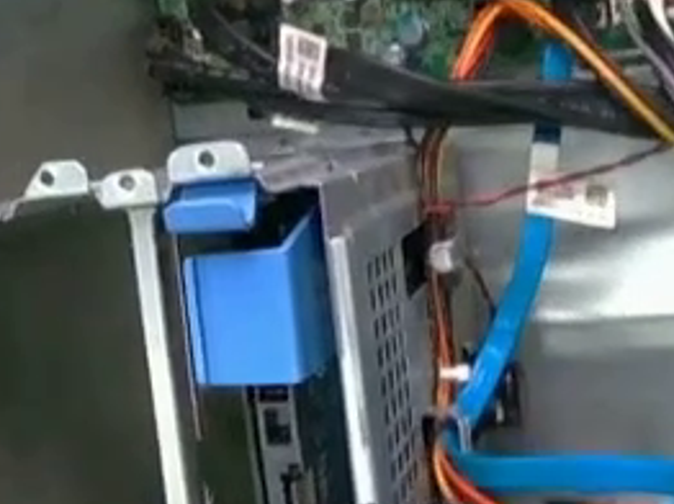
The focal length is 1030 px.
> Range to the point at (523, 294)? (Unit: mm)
Approx. 276mm
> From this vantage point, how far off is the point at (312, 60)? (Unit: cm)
Approx. 26.1cm
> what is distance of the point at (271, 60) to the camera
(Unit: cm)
Approx. 27.1cm
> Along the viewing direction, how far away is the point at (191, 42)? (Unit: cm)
Approx. 33.2cm
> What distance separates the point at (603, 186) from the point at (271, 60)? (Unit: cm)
Approx. 9.6cm
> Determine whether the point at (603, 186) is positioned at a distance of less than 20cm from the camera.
No
